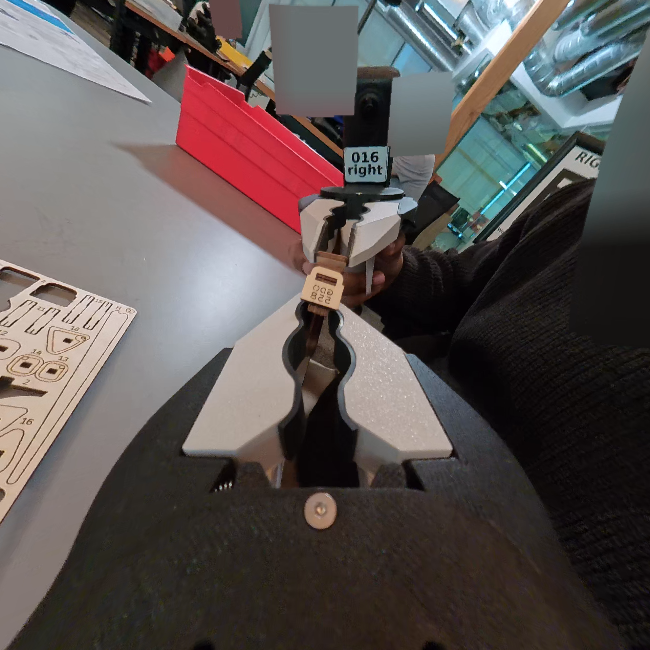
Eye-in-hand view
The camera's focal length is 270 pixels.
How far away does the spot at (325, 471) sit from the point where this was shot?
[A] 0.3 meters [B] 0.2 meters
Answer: B
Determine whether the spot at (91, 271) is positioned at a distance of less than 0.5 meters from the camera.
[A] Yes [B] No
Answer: A
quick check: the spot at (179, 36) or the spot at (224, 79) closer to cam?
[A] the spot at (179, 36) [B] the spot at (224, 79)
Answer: A
